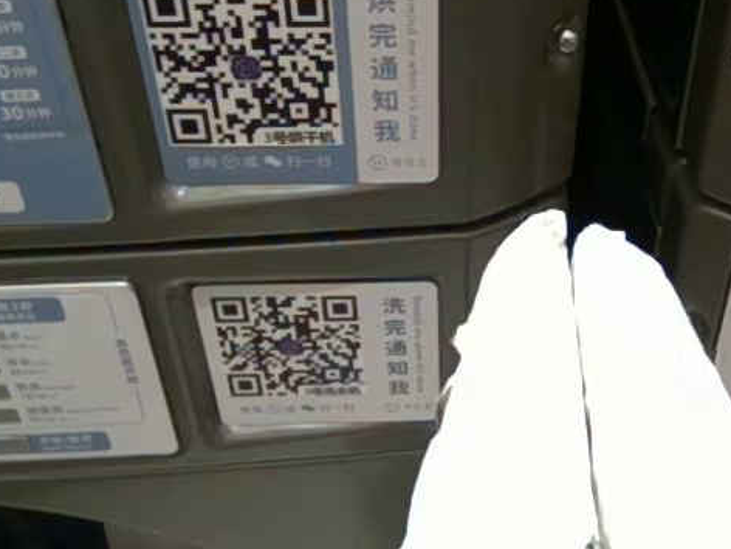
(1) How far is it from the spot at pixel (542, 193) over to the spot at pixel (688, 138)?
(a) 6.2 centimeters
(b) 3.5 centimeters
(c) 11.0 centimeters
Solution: a
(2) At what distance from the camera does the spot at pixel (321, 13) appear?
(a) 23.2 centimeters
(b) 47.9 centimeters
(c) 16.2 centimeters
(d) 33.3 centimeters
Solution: d
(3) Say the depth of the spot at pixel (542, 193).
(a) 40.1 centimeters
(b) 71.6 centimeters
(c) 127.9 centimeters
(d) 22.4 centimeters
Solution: a
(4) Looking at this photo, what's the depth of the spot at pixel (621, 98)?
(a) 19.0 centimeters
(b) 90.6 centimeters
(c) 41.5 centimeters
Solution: c
